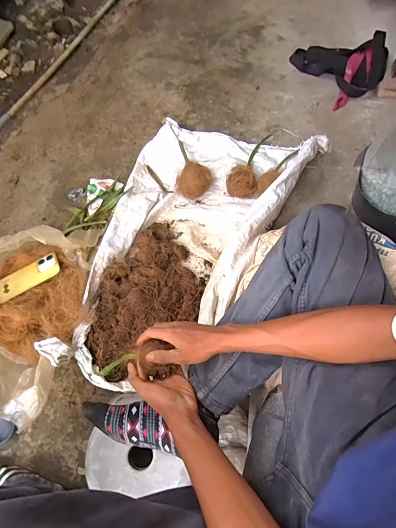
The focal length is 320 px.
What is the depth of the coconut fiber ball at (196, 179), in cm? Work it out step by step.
Endpoints: (204, 166), (185, 198)
Real span ≈ 11.3 cm
Apparent span = √((204 - 185)² + (198 - 166)²) = 37 px
Depth = focal length · real span / apparent span = 320 · 11.3 / 37 = 97.7 cm
